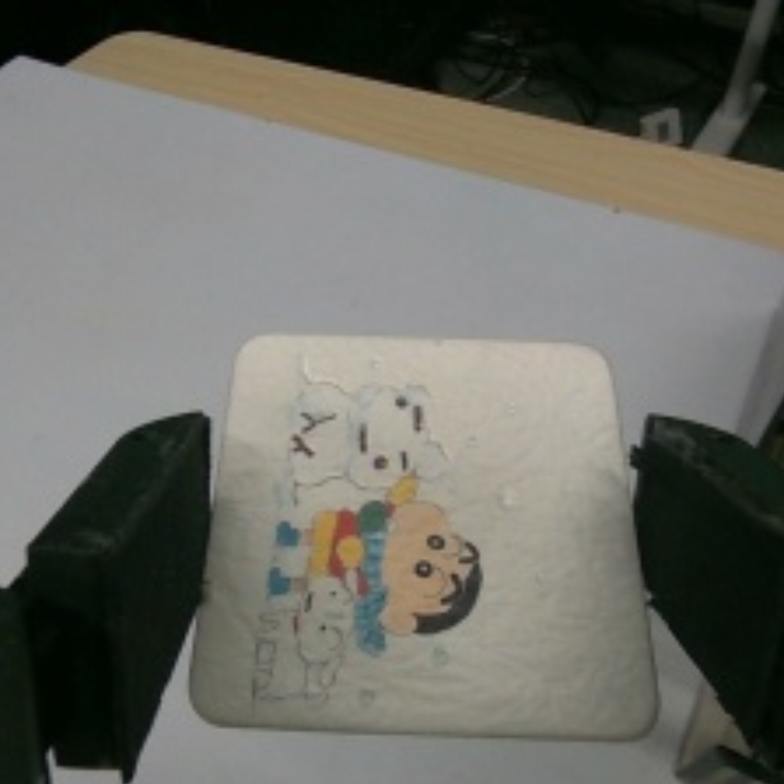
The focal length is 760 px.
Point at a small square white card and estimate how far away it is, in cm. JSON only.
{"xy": [425, 603], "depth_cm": 8.6}
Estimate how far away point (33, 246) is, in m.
0.368
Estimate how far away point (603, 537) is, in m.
0.090
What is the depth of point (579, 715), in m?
0.081
